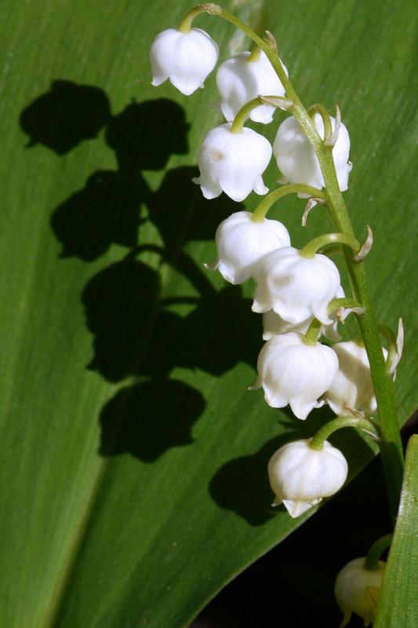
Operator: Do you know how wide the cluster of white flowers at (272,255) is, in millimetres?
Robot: 15 millimetres
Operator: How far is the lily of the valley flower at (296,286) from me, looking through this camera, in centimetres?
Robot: 9 centimetres
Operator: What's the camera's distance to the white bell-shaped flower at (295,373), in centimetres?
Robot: 9 centimetres
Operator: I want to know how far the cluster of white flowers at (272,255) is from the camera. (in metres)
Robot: 0.09 metres
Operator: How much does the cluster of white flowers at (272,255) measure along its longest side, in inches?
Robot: 2 inches
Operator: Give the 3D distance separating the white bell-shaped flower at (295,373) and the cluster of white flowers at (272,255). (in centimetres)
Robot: 1 centimetre
